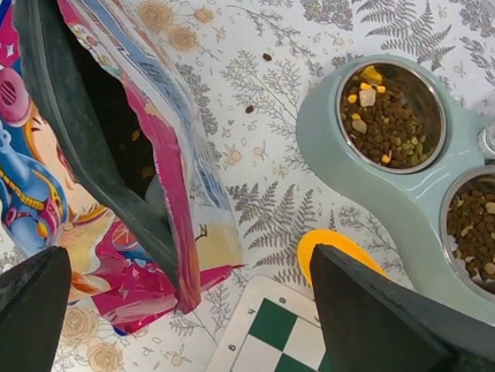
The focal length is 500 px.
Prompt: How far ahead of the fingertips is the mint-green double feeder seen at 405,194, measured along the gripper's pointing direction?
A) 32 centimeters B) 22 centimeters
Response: B) 22 centimeters

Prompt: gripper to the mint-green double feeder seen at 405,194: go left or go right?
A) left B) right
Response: B) right

